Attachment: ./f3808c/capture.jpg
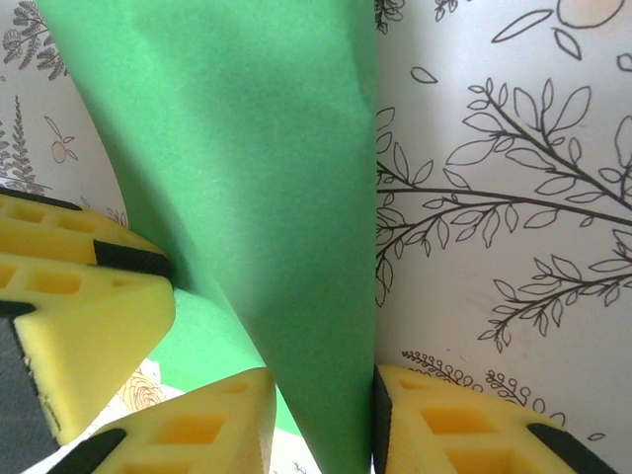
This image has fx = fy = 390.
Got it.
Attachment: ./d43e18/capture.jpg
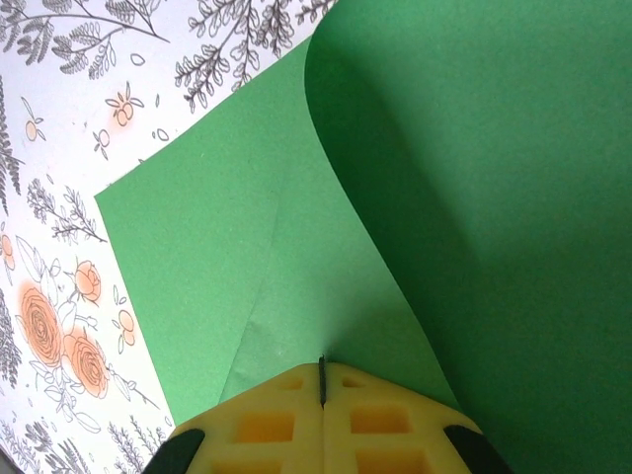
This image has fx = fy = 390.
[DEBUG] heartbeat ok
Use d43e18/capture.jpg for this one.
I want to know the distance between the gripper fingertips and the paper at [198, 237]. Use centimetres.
I'd put it at 5.3 centimetres.

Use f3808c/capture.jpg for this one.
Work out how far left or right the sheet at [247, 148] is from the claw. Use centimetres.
Probably 1.5 centimetres to the left.

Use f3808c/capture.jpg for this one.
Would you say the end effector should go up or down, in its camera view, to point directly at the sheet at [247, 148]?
Up, in the image.

